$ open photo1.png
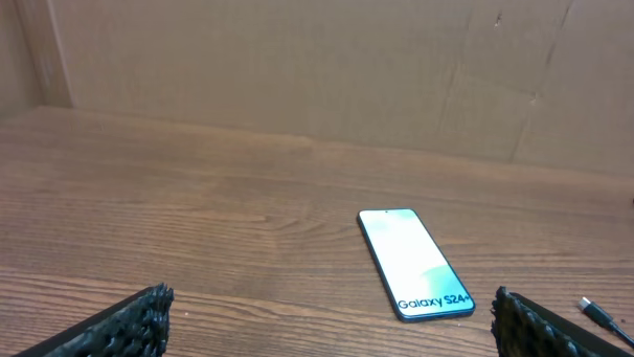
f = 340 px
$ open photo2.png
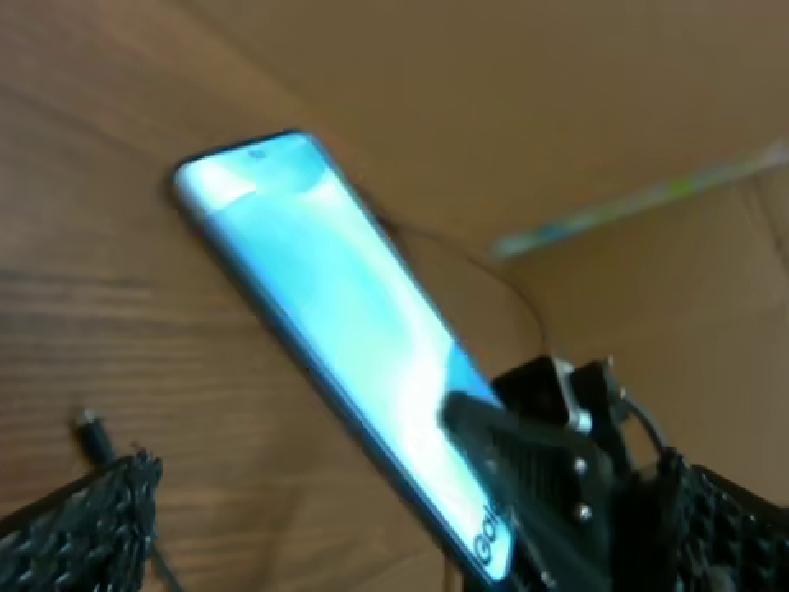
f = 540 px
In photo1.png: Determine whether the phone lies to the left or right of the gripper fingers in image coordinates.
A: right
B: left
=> A: right
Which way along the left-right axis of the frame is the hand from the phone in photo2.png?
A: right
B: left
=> A: right
